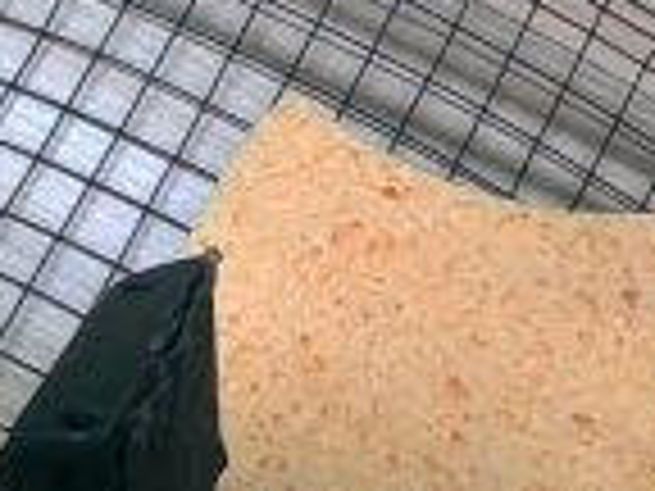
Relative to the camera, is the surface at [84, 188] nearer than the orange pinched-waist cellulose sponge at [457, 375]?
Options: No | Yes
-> No
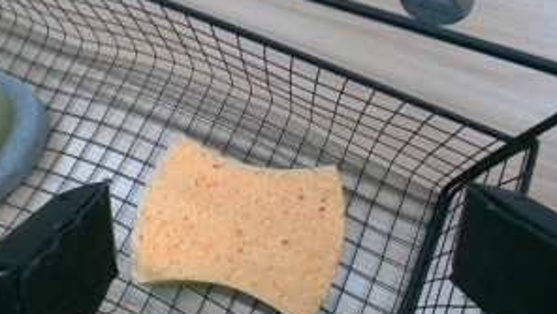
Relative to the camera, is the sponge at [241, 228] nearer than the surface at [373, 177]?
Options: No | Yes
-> Yes
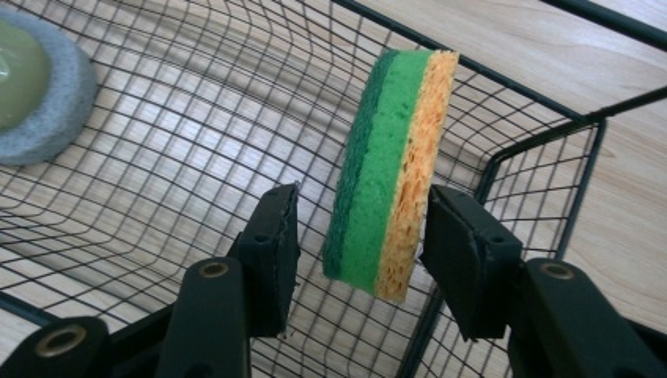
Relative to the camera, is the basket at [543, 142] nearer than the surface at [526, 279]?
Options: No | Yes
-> No
